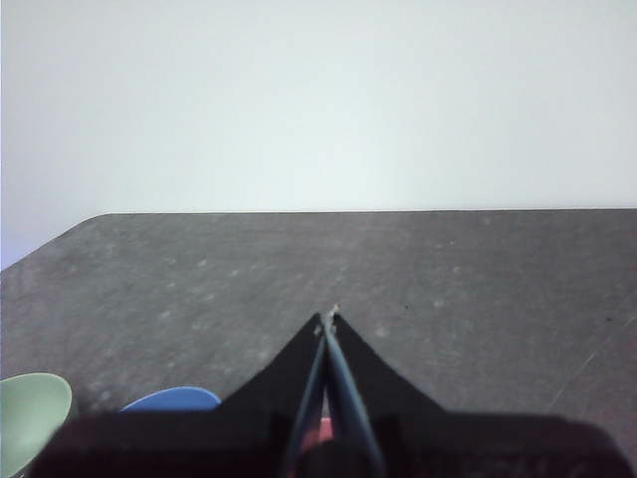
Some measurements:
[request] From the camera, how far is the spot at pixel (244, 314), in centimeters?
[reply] Around 61.8 cm.
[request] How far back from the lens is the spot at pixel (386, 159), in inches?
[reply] Around 31.3 in.
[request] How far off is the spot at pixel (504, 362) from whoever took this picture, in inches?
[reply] Around 18.6 in.
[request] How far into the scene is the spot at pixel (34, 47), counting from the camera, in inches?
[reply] Around 34.4 in.
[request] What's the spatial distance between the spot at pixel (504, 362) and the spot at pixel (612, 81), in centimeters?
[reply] Around 45.6 cm.
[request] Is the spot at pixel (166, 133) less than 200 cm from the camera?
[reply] Yes.
